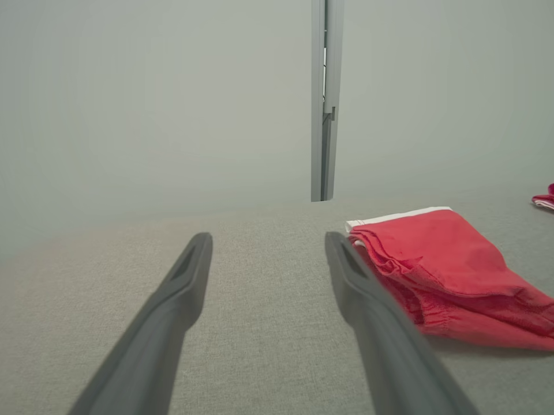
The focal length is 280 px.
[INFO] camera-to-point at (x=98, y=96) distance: 0.608 m
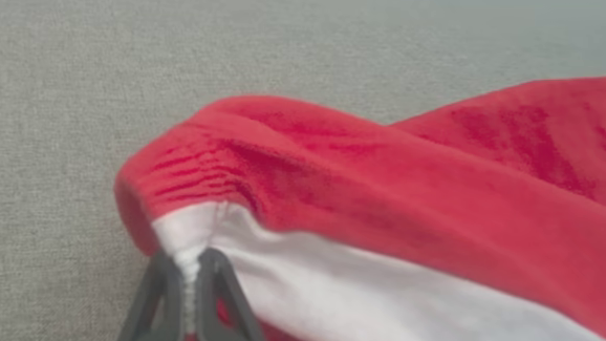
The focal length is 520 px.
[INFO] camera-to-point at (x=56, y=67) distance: 0.221 m
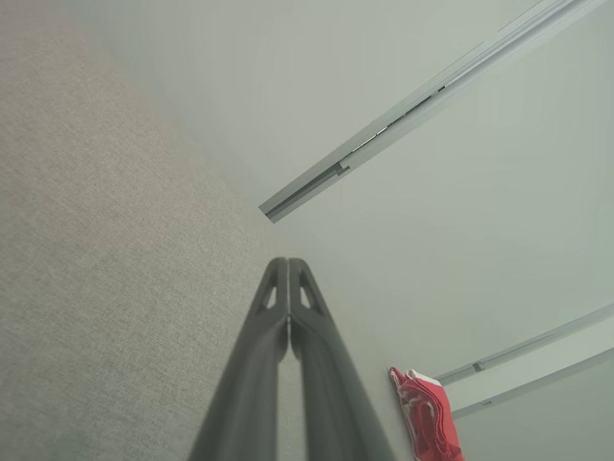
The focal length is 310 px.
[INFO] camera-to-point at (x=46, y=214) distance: 0.181 m
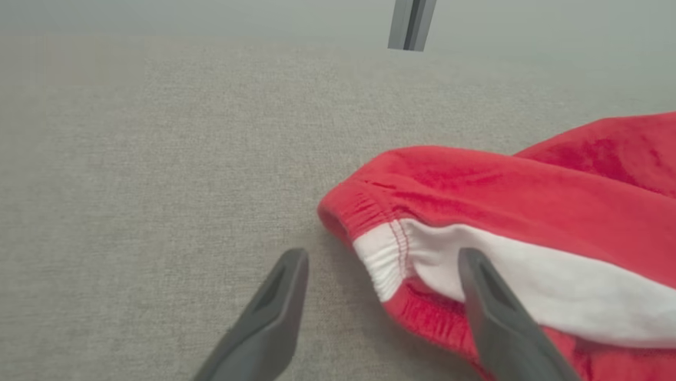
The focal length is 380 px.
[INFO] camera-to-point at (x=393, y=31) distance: 0.630 m
